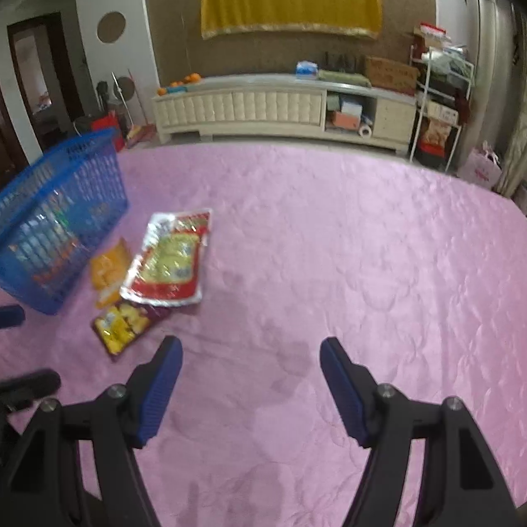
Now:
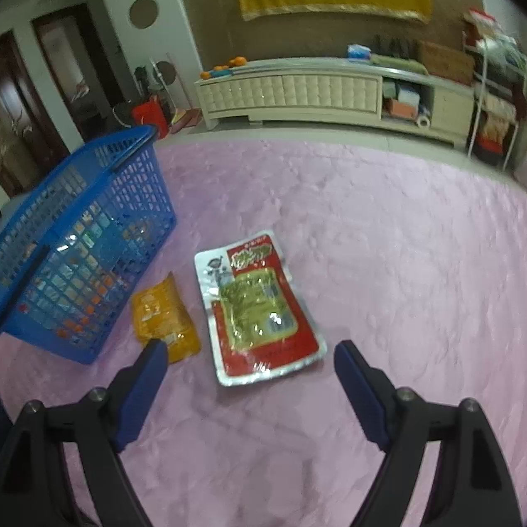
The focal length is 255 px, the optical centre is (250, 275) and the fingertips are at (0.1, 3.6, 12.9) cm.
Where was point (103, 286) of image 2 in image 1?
[68, 250]
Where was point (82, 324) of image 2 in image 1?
[50, 277]
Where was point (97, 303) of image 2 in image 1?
[63, 262]
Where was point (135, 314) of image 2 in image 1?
[93, 270]
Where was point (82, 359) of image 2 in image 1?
[48, 308]
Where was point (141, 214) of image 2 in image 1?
[100, 199]
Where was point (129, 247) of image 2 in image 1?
[90, 221]
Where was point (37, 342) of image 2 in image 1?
[14, 284]
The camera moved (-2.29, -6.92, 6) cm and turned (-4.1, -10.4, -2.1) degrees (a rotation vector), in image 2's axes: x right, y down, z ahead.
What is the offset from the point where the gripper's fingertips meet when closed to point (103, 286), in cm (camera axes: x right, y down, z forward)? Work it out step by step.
Match in image 1: (68, 250)
Lens distortion: too large to triangulate
Estimated depth ~ 21.8 cm
Right of the camera ~ -14.3 cm
Down from the camera ~ 1.1 cm
From the fingertips = (right, down, depth) - fingertips = (-14.3, 1.1, 21.8) - (0.1, 3.6, 12.9) = (-14.4, -2.5, 8.9) cm
Is that point where the fingertips would close? no
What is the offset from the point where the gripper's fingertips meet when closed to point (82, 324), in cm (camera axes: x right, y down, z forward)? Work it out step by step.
Match in image 1: (50, 277)
Lens distortion: too large to triangulate
Estimated depth ~ 19.7 cm
Right of the camera ~ -15.7 cm
Down from the camera ~ 4.6 cm
From the fingertips = (right, down, depth) - fingertips = (-15.7, 4.6, 19.7) - (0.1, 3.6, 12.9) = (-15.8, 1.0, 6.8) cm
Is that point where the fingertips would close? no
